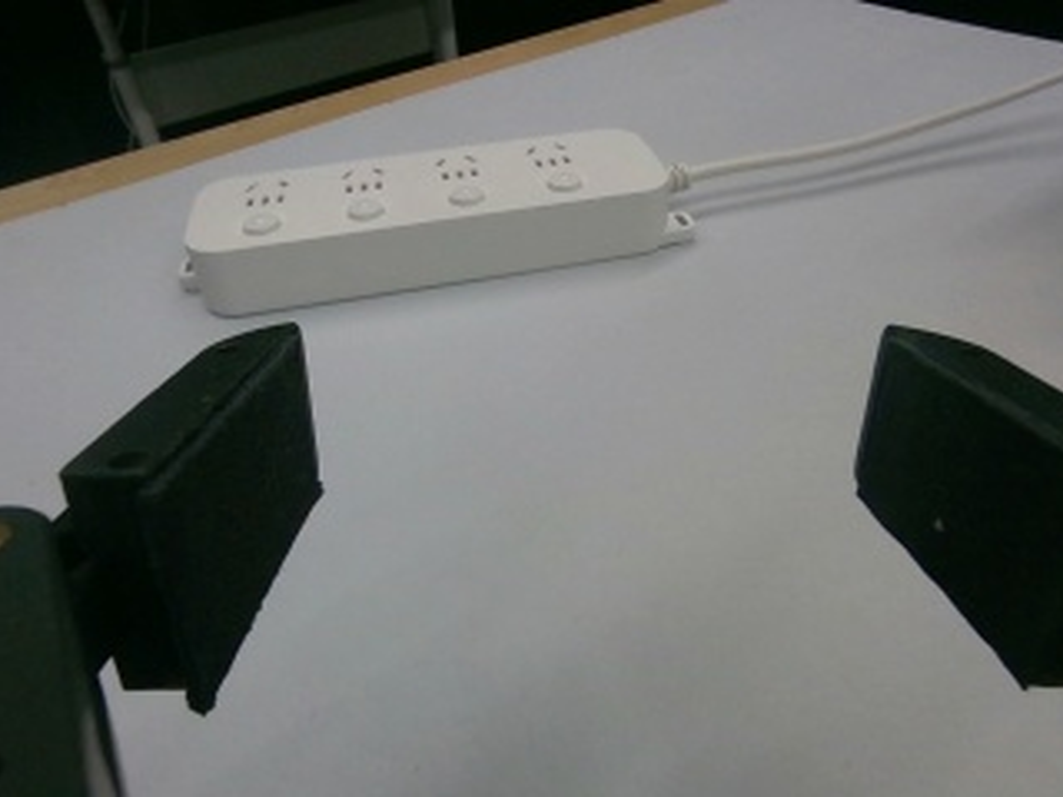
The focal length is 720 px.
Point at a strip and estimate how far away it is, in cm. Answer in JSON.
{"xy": [426, 224], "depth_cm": 28.8}
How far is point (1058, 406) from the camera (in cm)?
7.8
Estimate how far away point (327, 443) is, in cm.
24.2
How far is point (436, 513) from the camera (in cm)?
21.7
